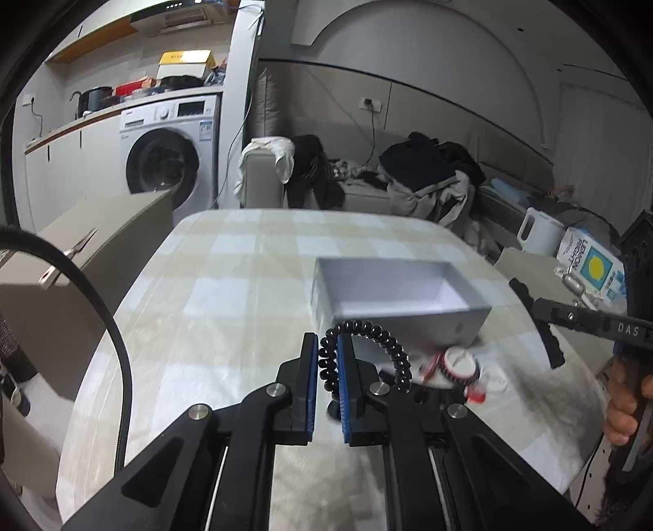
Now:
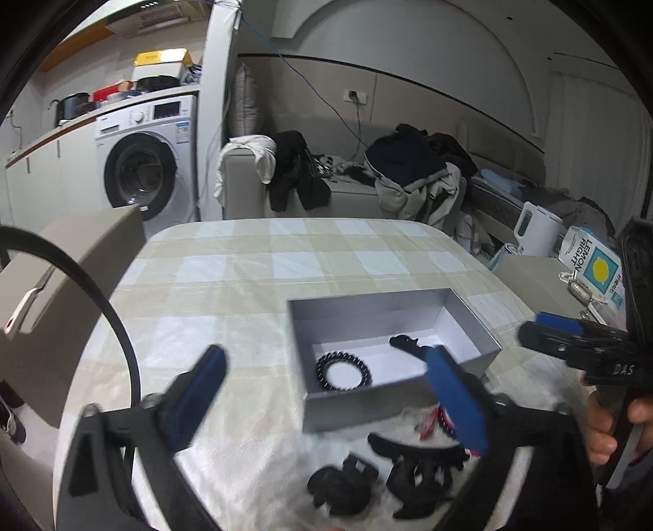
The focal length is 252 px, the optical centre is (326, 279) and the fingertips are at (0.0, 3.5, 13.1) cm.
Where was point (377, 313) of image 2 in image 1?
[390, 278]
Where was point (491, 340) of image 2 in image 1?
[484, 301]
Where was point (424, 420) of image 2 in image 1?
[427, 364]
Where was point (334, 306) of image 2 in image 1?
[355, 270]
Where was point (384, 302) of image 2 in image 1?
[395, 269]
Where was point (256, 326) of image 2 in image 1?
[284, 287]
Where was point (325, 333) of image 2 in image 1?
[346, 292]
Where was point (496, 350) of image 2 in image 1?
[486, 308]
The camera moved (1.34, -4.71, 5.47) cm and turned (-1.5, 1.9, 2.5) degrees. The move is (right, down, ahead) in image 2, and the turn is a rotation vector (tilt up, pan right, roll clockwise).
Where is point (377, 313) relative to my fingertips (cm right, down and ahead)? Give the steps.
Match in image 1: (390, 278)
Lens distortion: small
Corrected for the turn = (390, 278) rotated by (1.5, -1.9, -2.5) degrees = (381, 269)
Disparity in y = 269 − 313 = -44 px
Pixels from centre = 269 − 279 = -10 px
Depth = (focal length × move down − pixels from centre × move ahead) ÷ disparity = (252 × (-4.71) − (-10) × 5.47) ÷ (-44) = (-1186.92 − (-54.7)) ÷ (-44) = -1132.22 ÷ (-44) = 25.7 cm
Right of the camera ≈ 5.4 cm
Down from the camera ≈ 3.5 cm
From the fingertips = (right, down, depth) − fingertips = (5.4, 3.5, 25.7) − (0.0, 3.5, 13.1) = (5.4, 0.0, 12.6) cm
Between the fingers? no
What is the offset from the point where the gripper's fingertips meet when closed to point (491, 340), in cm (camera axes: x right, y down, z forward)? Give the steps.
Match in image 1: (484, 301)
Lens distortion: too large to triangulate
Estimated depth ≈ 19.6 cm
Right of the camera ≈ 15.6 cm
Down from the camera ≈ 5.8 cm
From the fingertips = (right, down, depth) − fingertips = (15.6, 5.8, 19.6) − (0.0, 3.5, 13.1) = (15.6, 2.3, 6.5) cm
Between the fingers? no
